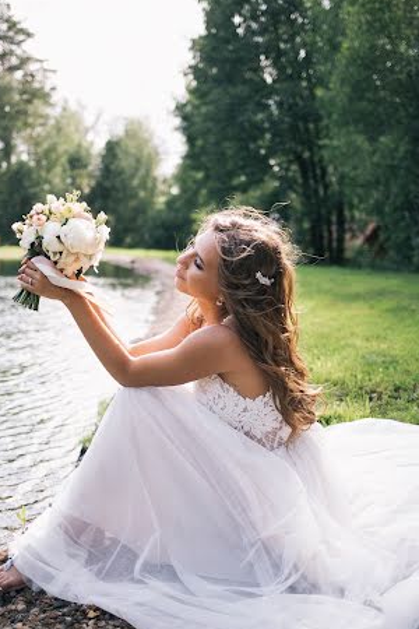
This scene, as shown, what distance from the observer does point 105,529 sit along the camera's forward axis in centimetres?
381

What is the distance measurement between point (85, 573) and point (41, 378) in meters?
6.61

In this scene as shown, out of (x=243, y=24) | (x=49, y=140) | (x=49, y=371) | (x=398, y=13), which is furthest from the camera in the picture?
(x=49, y=140)

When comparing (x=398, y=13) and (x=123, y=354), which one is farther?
(x=398, y=13)

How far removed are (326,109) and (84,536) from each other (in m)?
24.7

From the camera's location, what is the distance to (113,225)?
59.6 m

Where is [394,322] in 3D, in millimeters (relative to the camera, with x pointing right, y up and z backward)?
(2974, -119, -12432)

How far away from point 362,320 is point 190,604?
32.1 feet

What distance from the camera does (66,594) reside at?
3.63m

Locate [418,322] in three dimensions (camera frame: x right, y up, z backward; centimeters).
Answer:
(329, -12, -1222)

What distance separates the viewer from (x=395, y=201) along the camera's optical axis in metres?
22.3

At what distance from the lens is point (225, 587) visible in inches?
141

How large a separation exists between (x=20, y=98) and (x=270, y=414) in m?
57.2

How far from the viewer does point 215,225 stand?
12.9 ft

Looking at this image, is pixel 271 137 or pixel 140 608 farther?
pixel 271 137

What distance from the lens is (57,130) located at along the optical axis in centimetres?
5953

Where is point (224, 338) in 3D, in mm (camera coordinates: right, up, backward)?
(71, -119, -3762)

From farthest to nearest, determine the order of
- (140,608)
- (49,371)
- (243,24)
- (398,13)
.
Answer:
(243,24), (398,13), (49,371), (140,608)

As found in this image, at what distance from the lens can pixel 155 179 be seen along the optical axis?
61.9 meters

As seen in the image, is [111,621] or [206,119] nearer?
[111,621]

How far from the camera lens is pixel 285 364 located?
13.0 feet

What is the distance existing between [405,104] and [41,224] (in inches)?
770

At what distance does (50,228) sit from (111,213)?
5709 cm
